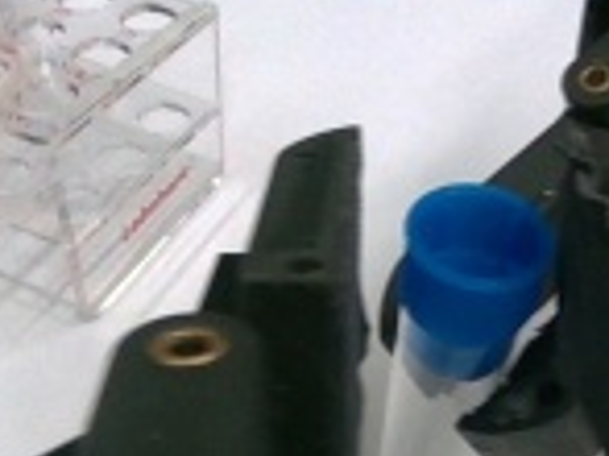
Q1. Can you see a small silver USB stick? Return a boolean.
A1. false

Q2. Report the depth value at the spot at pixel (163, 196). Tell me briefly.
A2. Looks like 11.9 in.

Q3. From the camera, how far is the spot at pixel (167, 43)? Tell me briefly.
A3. That's 10.6 in.

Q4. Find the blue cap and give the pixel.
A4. (474, 271)

